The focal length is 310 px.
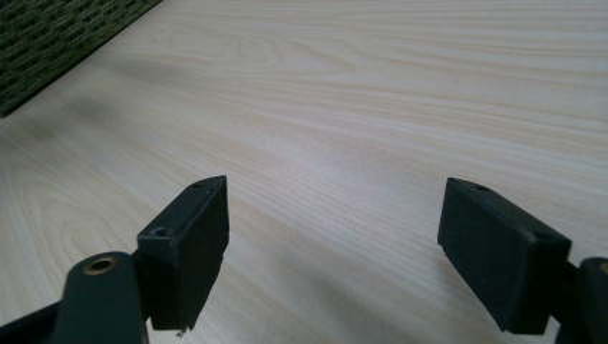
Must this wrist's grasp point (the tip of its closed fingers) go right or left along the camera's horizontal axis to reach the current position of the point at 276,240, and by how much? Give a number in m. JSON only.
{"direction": "left", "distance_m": 0.021}

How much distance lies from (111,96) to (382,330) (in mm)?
290

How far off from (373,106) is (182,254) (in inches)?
5.08

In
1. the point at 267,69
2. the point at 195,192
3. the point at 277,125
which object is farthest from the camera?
the point at 267,69

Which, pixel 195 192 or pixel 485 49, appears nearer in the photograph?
pixel 195 192

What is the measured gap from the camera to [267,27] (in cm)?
26.0

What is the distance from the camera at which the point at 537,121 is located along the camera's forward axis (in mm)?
130

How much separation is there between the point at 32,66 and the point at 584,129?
0.454 meters

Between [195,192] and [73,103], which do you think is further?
[73,103]

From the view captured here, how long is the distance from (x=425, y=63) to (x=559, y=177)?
0.294ft

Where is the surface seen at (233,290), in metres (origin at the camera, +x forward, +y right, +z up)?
(0.129, -0.029, -0.049)

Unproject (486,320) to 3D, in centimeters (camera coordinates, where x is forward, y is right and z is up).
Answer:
(9.6, 5.7, -4.6)

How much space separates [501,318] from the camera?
6.7 cm

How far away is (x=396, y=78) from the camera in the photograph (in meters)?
0.173

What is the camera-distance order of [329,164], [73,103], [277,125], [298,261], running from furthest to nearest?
[73,103] > [277,125] > [329,164] > [298,261]

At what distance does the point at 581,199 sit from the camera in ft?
0.351

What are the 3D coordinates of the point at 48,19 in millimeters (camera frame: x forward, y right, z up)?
(323, -266, 159)

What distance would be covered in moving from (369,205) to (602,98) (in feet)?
0.343

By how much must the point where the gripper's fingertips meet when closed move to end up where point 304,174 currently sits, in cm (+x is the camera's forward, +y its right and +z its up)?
(4.1, -0.8, 0.5)

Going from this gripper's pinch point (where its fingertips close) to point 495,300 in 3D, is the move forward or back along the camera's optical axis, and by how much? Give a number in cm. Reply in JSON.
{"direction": "back", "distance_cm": 4.3}

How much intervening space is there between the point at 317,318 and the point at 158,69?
0.261m

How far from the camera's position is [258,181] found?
160 millimetres

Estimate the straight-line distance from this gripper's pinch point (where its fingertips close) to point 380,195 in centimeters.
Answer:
3.2

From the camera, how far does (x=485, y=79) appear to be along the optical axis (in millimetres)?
152

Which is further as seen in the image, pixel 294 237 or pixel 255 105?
pixel 255 105

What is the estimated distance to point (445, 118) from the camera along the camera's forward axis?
5.76 inches

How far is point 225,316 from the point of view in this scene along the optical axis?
123 millimetres
